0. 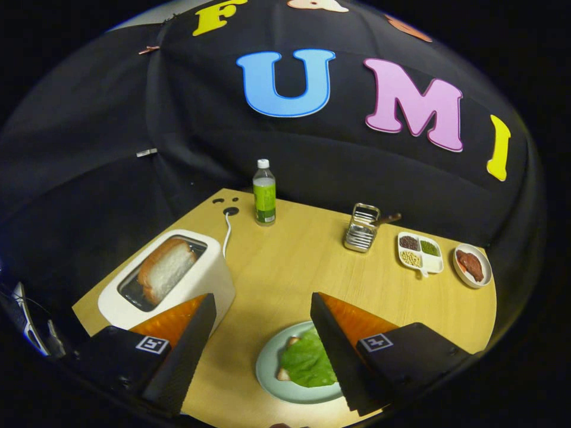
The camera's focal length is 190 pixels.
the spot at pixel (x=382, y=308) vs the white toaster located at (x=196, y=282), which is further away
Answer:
The spot at pixel (x=382, y=308)
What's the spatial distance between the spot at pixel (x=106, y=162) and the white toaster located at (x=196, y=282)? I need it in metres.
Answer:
0.761 m
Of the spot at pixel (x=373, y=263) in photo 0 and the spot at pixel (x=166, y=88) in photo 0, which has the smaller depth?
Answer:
The spot at pixel (x=373, y=263) in photo 0
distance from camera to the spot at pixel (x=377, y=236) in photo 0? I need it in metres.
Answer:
0.557 m
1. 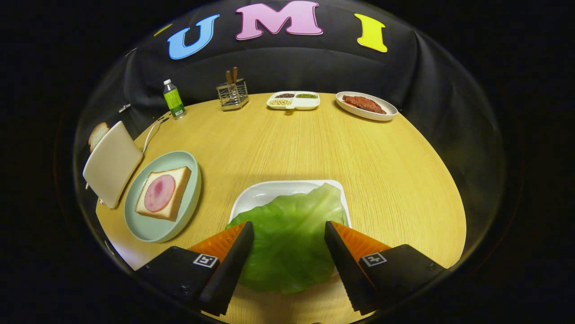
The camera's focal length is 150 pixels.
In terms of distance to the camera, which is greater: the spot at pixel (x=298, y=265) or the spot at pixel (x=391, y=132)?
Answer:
The spot at pixel (x=391, y=132)
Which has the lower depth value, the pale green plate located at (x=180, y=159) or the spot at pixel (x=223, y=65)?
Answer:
The pale green plate located at (x=180, y=159)
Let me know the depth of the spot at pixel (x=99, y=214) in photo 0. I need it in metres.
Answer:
0.530 m
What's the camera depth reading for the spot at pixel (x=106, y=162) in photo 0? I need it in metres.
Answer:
0.513 m
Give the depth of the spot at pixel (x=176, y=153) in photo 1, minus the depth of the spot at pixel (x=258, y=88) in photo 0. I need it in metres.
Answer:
-0.305 m
